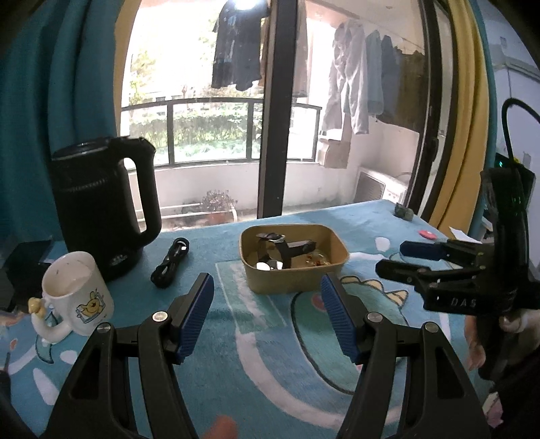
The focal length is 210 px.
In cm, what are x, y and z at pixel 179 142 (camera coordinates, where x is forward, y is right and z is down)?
(165.1, -78.1, -70.0)

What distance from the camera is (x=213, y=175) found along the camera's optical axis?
1805 millimetres

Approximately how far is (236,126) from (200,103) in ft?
1.29

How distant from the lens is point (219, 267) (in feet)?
1.10

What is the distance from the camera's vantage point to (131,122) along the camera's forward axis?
138.7cm

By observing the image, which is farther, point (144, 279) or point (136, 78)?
point (136, 78)

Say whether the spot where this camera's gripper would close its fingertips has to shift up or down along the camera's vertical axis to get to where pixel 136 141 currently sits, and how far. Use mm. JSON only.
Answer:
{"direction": "up", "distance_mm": 142}

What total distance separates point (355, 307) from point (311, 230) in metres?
0.29

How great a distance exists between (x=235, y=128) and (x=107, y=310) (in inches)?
72.43

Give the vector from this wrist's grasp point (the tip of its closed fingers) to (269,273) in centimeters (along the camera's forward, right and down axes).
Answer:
(13.2, 0.4, 3.2)

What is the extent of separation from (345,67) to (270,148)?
1113 millimetres

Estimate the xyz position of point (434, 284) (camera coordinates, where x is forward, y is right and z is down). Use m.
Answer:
(0.110, 0.122, 0.046)

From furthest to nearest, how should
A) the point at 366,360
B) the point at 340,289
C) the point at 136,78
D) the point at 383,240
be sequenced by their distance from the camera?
the point at 136,78, the point at 383,240, the point at 340,289, the point at 366,360

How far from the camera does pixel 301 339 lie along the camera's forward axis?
0.23m

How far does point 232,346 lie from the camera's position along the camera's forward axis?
0.692 ft

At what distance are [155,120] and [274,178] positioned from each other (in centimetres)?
153.3

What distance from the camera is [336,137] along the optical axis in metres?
2.00

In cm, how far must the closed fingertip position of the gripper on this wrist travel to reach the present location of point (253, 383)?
14.3

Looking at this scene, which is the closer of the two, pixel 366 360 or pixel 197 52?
pixel 366 360

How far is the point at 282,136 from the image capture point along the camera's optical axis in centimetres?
52.5

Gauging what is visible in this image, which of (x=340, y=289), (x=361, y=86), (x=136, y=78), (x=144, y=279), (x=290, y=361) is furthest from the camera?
(x=136, y=78)

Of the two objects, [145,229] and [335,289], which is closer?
[335,289]

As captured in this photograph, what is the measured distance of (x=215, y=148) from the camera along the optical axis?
1799 millimetres

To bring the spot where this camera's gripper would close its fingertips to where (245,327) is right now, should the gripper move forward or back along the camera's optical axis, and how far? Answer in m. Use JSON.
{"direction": "forward", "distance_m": 0.107}

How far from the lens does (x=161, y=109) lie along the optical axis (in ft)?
4.74

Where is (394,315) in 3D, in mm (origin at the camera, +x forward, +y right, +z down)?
(244, 188, 140)

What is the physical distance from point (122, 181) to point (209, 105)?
1.66m
